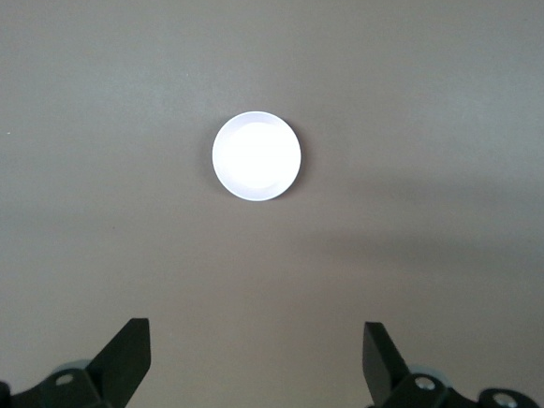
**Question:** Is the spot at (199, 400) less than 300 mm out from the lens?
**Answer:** no

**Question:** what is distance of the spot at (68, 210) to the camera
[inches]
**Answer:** approx. 22.2 in

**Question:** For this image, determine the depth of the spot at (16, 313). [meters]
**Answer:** approx. 0.603 m

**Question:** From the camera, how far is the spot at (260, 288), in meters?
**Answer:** approx. 0.568 m

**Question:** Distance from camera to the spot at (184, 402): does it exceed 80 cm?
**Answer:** no

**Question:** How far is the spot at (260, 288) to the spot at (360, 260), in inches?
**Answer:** approx. 6.3 in

